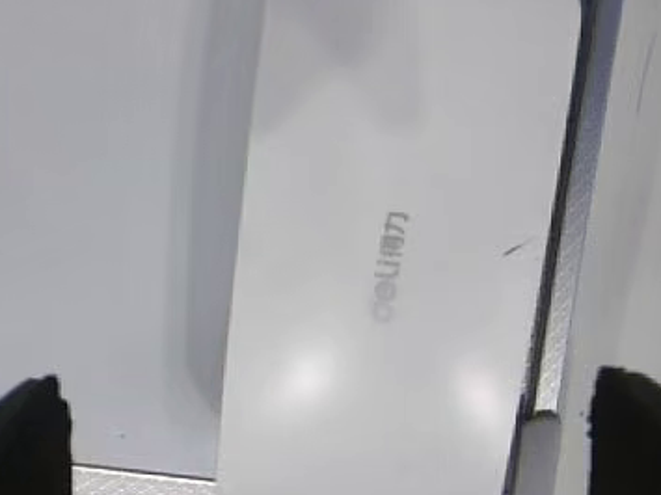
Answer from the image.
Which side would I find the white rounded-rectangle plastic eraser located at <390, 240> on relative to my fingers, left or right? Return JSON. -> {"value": "right"}
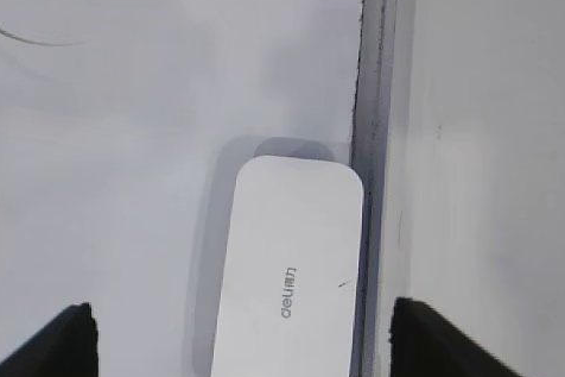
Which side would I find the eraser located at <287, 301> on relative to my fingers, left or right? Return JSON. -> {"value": "right"}
